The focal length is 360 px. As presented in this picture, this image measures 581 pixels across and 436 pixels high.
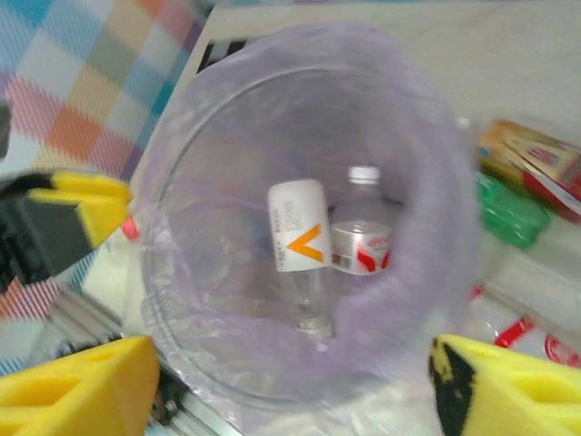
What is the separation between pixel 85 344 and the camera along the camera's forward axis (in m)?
0.687

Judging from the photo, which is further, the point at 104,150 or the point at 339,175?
the point at 104,150

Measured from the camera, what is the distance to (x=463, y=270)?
8.10 inches

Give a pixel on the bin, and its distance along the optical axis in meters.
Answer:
(172, 226), 0.325 meters

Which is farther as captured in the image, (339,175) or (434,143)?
(339,175)

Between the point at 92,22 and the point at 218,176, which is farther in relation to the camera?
the point at 92,22

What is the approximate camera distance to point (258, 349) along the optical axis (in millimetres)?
270

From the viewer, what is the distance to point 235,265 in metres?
0.383

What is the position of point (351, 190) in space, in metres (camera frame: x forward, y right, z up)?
(0.419, 0.077, 0.034)

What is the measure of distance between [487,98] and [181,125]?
0.428 meters

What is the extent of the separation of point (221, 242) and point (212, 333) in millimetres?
114

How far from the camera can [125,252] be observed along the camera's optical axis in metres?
0.713

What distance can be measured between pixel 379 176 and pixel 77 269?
69.2 cm

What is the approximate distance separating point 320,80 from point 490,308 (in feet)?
1.113

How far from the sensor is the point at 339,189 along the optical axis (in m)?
0.440

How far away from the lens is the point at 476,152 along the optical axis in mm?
434

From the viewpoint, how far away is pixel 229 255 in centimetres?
37.8

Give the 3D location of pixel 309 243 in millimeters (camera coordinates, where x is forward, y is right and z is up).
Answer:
(389, 25, -27)
